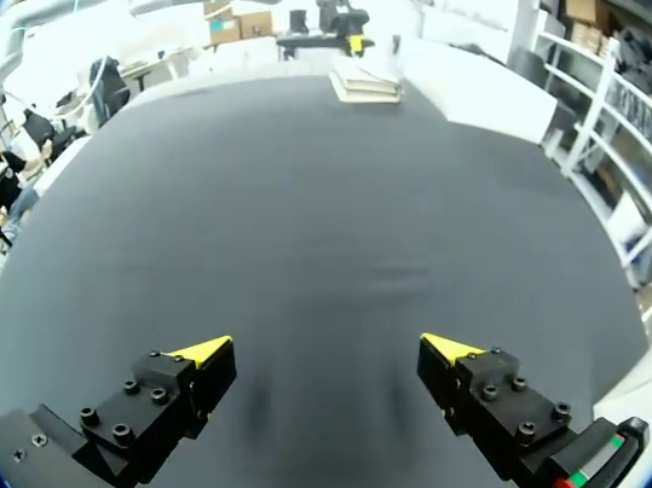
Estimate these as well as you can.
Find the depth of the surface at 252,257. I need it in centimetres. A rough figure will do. About 24 centimetres from the camera.
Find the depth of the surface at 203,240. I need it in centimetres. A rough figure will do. About 25 centimetres from the camera.
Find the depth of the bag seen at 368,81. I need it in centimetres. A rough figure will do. About 46 centimetres from the camera.
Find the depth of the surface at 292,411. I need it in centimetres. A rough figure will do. About 16 centimetres from the camera.
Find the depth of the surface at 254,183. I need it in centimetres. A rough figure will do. About 31 centimetres from the camera.
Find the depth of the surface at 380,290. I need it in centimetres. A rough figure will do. About 22 centimetres from the camera.
